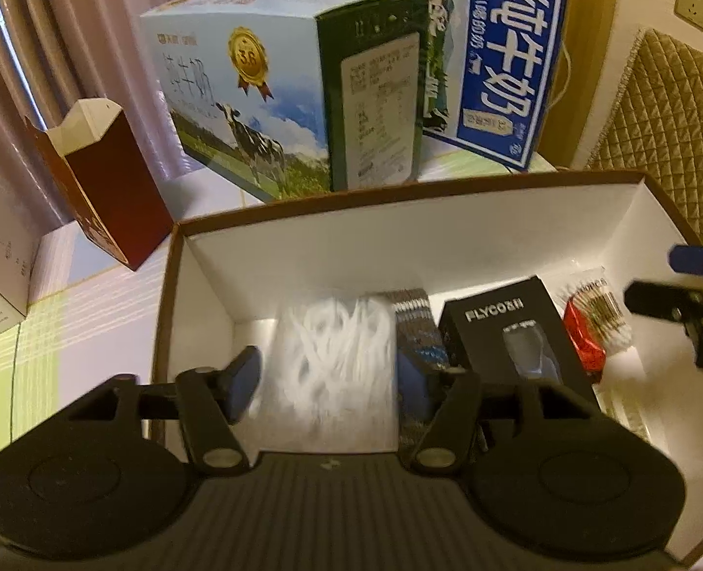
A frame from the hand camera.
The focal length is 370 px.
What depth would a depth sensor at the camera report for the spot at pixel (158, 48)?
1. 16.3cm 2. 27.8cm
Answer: 2
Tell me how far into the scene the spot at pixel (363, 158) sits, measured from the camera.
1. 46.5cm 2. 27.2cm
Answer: 2
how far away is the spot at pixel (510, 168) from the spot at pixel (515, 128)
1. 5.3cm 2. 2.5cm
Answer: 1
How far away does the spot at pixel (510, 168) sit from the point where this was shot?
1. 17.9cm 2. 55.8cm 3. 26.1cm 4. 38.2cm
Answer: 4
